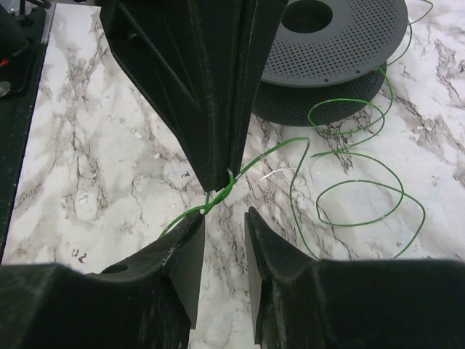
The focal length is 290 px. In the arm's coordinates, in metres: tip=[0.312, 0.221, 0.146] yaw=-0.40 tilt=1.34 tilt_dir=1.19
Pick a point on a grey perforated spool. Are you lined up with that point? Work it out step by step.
Grey perforated spool: pixel (362, 32)
Going straight down, the gripper lands at: (223, 213)
Gap right in the picture ≈ 0.129 m
Gap up in the picture ≈ 0.204 m
Picture right, in the arm's axes = (cos(yaw), sin(yaw)) = (cos(-0.40), sin(-0.40)) = (0.921, -0.389)
Picture up, in the arm's axes = (-sin(yaw), cos(yaw)) = (0.389, 0.921)
Move = gap right × picture right + gap up × picture up = 0.129 × (0.921, -0.389) + 0.204 × (0.389, 0.921) = (0.198, 0.138) m
New position = tip + move = (0.312, 0.221) + (0.198, 0.138) = (0.510, 0.359) m
Length of the move = √(0.198² + 0.138²) = 0.241 m
Lined up (within 0.02 m)? 0.241 ≥ 0.02, so no
